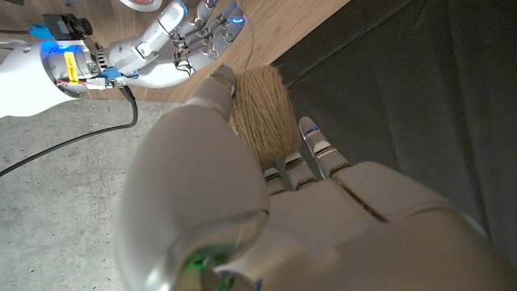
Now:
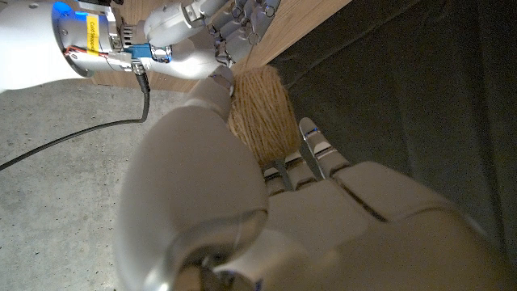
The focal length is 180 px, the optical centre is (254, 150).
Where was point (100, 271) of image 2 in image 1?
[97, 286]
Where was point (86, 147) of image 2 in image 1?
[83, 161]
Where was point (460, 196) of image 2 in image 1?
[445, 193]
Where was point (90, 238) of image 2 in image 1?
[86, 252]
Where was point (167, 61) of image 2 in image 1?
moved
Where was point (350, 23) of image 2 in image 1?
[335, 32]
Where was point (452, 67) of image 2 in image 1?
[430, 71]
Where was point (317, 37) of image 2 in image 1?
[306, 46]
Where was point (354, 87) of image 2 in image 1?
[342, 92]
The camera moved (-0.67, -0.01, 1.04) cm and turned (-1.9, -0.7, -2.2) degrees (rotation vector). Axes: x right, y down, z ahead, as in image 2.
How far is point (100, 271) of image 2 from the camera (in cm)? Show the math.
In image 1: (97, 286)
Lens distortion: small, but non-square pixels can throw off triangulation
Estimated depth ≈ 65.6 cm
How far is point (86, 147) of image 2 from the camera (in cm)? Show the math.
In image 1: (83, 161)
Lens distortion: small
Corrected for the turn = (83, 161) rotated by (1.9, 0.7, 2.2) degrees = (87, 148)
Shift in x = 87 - 86 = 1 px, too small to triangulate
Estimated depth ≈ 65.2 cm
